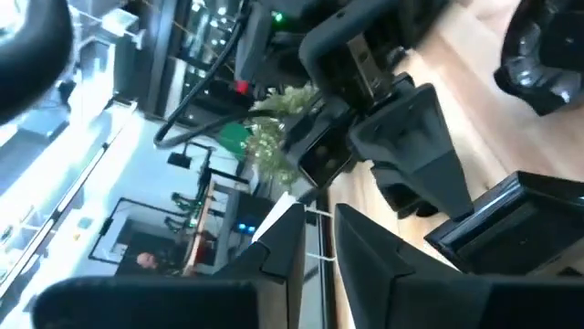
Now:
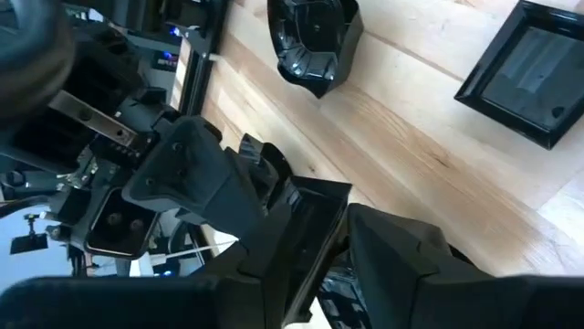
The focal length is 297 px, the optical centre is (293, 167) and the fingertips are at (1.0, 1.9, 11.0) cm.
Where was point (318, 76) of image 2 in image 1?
[551, 92]
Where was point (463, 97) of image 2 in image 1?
out of view
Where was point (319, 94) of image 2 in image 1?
[545, 111]
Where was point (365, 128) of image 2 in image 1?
[580, 161]
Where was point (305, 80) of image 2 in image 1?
[528, 94]
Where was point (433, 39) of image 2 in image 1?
out of view
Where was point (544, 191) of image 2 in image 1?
out of view
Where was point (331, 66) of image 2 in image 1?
[570, 86]
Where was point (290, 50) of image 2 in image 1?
[526, 58]
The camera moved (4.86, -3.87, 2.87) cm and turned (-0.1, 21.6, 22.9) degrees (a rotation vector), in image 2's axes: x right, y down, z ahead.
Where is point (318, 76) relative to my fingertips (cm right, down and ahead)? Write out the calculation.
In image 1: (551, 92)
Lens distortion: small
Corrected for the turn = (551, 92) rotated by (0.1, -21.6, -22.9) degrees = (363, 48)
Shift in x = 363 − 318 = 45 px
Pixels from centre = 363 − 293 = 70 px
Depth = (focal length × move right − pixels from centre × move ahead) / shift = (297 × 4.86 − 70 × 2.87) / 45 = (1443.42 − 200.9) / 45 = 1242.52 / 45 = 27.6 cm
Right of the camera = (x − centre x) × depth / focal length = (318 − 293) × 27.6 / 297 = 2.3 cm
Down from the camera = (y − centre y) × depth / focal length = (76 − 167) × 27.6 / 297 = -8.5 cm
From the fingertips = (right, down, depth) − fingertips = (2.3, -8.5, 27.6) − (1.0, 1.9, 11.0) = (1.3, -10.4, 16.6) cm
Between the fingers? no
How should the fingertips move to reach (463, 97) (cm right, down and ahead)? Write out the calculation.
In image 1: out of view, so can't triangulate
Depth ≈ 19.5 cm
Right of the camera = (x − centre x) × depth / focal length = (463 − 293) × 19.5 / 297 = 11.2 cm
Down from the camera = (y − centre y) × depth / focal length = (97 − 167) × 19.5 / 297 = -4.6 cm
From the fingertips = (right, down, depth) − fingertips = (11.2, -4.6, 19.5) − (1.0, 1.9, 11.0) = (10.2, -6.5, 8.5) cm
Between the fingers? no
